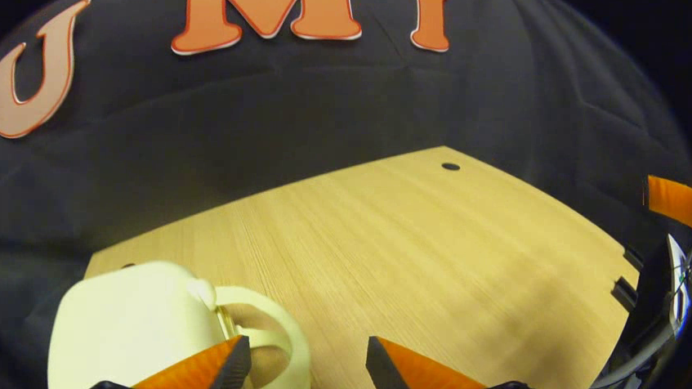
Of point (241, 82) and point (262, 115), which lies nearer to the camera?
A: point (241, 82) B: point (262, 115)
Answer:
A
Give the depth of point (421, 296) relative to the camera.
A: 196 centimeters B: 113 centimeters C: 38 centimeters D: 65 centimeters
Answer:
C
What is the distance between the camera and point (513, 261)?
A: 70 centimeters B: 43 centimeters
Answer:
B
